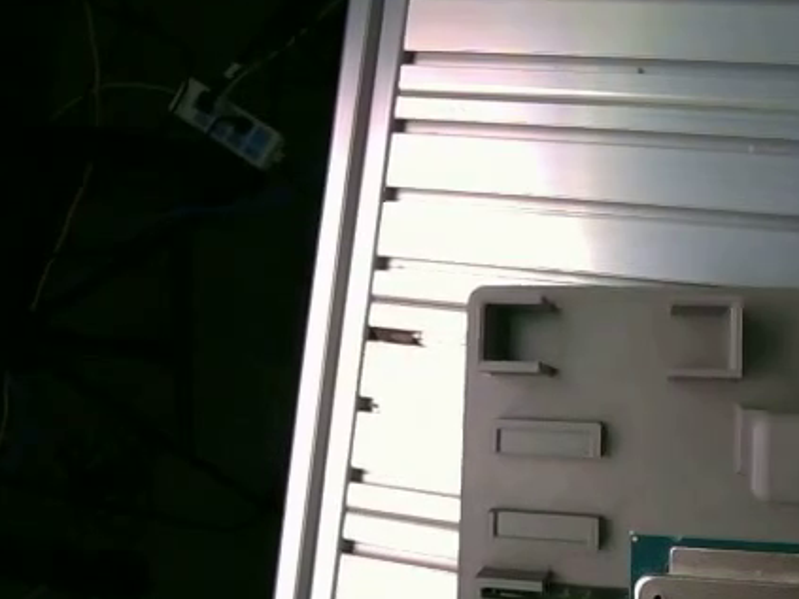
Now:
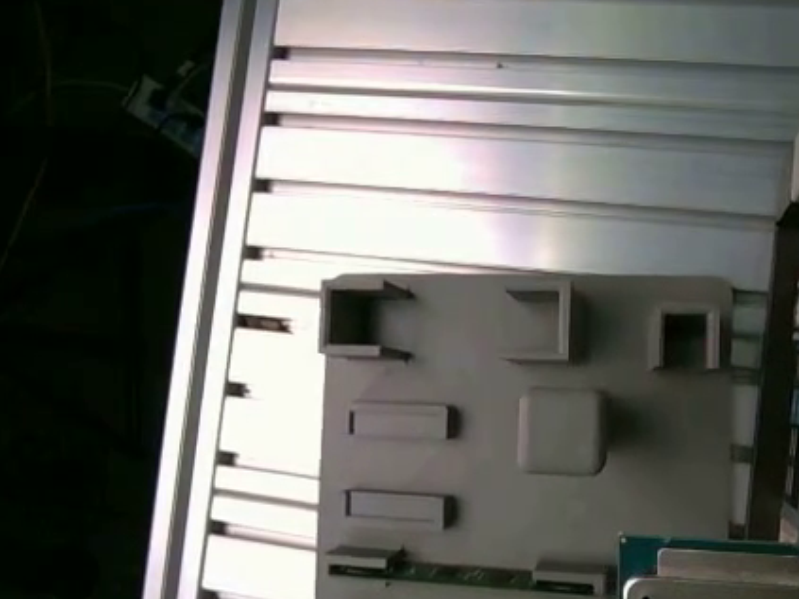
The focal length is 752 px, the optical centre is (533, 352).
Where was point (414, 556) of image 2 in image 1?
[564, 578]
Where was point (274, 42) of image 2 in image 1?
[404, 46]
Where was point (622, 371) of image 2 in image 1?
[780, 388]
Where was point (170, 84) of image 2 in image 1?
[217, 86]
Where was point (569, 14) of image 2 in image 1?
[715, 17]
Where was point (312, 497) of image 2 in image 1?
[451, 516]
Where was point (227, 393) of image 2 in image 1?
[358, 408]
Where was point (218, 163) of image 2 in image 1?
[346, 170]
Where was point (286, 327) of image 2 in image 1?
[417, 340]
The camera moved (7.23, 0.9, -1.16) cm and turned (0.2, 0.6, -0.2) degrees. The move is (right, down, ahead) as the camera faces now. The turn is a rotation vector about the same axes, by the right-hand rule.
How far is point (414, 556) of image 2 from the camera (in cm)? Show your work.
Match in image 1: (564, 578)
Lens distortion: small
Corrected for the turn = (564, 578) rotated by (-0.2, -0.6, 0.2) degrees = (555, 581)
Shift in x = 555 − 414 = 141 px
Pixels from centre = 555 − 533 = 22 px
Depth = (focal length × move right − pixels from centre × move ahead) ÷ shift = (752 × 7.23 − 22 × (-1.16)) ÷ 141 = (5436.96 − (-25.52)) ÷ 141 = 5462.48 ÷ 141 = 38.7 cm
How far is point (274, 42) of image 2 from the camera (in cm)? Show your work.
Match in image 1: (404, 46)
Lens distortion: small
Corrected for the turn = (404, 46) rotated by (-0.2, -0.6, 0.2) degrees = (397, 48)
Shift in x = 397 − 274 = 123 px
Pixels from centre = 397 − 533 = -136 px
Depth = (focal length × move right − pixels from centre × move ahead) ÷ shift = (752 × 7.23 − (-136) × (-1.16)) ÷ 123 = (5436.96 − 157.76) ÷ 123 = 5279.2 ÷ 123 = 42.9 cm
